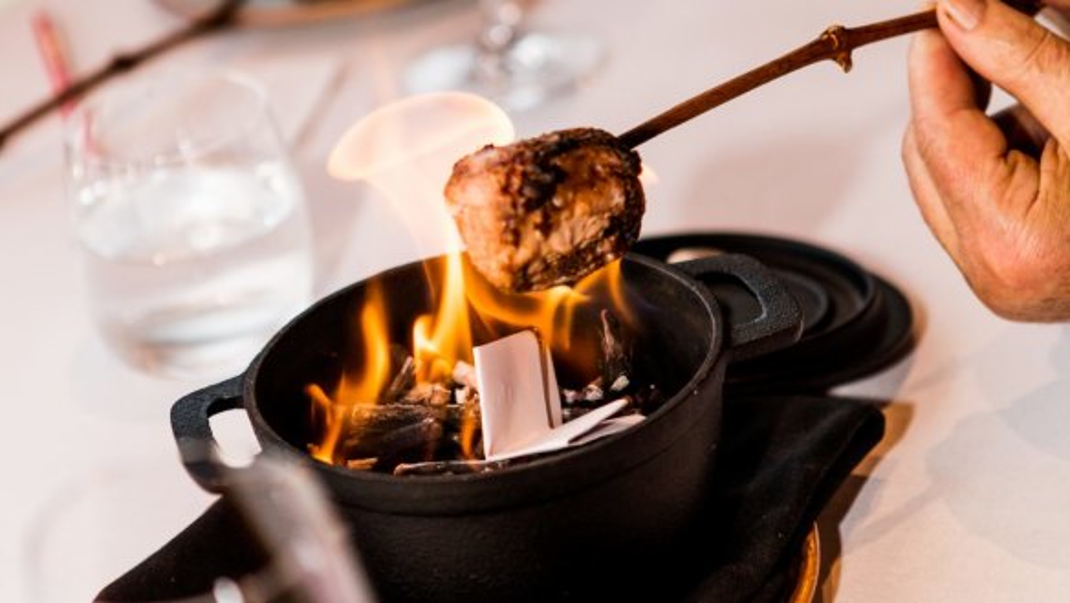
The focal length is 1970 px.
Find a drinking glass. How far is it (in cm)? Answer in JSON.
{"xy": [187, 222], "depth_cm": 67.9}
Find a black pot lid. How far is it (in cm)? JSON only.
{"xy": [827, 306], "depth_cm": 63.4}
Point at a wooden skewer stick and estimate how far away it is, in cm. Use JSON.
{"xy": [777, 68], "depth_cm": 51.0}
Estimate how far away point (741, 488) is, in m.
0.553
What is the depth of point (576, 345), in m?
0.579
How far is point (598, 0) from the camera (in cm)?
95.6
